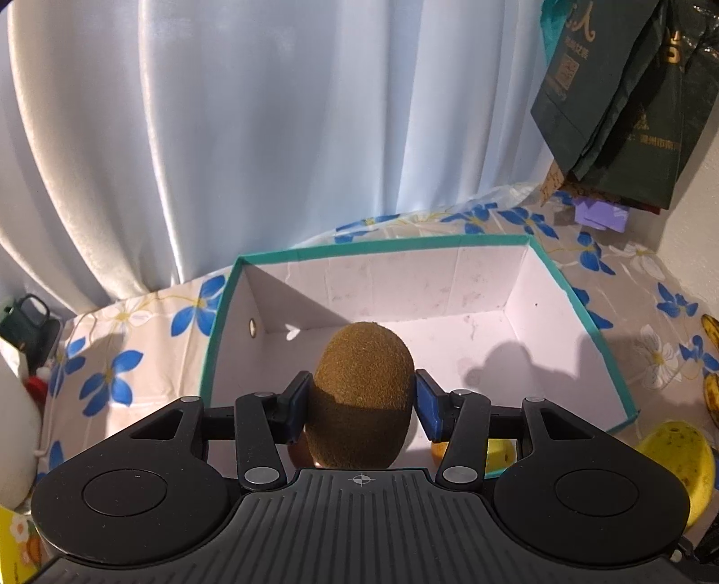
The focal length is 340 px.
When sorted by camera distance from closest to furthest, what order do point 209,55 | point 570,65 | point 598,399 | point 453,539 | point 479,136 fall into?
point 453,539 → point 598,399 → point 209,55 → point 570,65 → point 479,136

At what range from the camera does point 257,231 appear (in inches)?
17.46

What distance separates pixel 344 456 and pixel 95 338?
43.0cm

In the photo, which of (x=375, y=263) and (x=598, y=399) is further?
(x=375, y=263)

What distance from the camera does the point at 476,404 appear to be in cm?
9.3

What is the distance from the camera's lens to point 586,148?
291 mm

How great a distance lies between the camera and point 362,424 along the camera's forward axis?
11.5cm

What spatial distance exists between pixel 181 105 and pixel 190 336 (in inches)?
10.27

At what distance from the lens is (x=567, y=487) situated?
0.051 meters

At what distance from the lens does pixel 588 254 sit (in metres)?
0.435

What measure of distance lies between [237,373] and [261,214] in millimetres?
247

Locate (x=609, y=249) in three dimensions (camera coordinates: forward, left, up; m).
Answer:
(0.456, -0.428, 0.081)

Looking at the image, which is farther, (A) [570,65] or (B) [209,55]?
(A) [570,65]

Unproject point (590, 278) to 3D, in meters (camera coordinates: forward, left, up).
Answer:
(0.406, -0.338, 0.027)

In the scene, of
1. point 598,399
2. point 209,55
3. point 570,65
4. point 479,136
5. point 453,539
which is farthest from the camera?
point 479,136

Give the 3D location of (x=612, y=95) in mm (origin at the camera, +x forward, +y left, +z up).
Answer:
(226, -263, 209)

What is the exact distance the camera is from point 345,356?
0.430 ft

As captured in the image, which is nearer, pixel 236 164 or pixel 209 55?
pixel 209 55

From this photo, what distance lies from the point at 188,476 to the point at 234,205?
1.299ft

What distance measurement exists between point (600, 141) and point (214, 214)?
0.470 meters

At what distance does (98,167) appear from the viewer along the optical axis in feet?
0.892

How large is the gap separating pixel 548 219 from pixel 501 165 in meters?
0.127

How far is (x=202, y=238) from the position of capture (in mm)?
401
